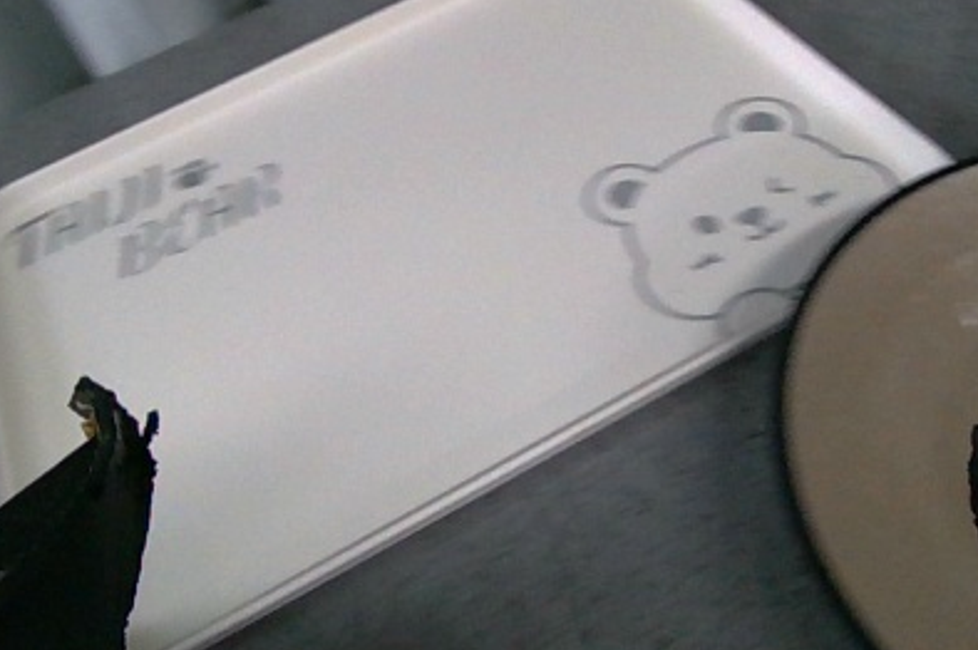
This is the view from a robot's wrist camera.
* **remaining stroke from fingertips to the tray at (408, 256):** 0.29 m
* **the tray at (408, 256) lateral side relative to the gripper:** Left
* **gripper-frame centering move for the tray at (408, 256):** 0.03 m left; 0.15 m down
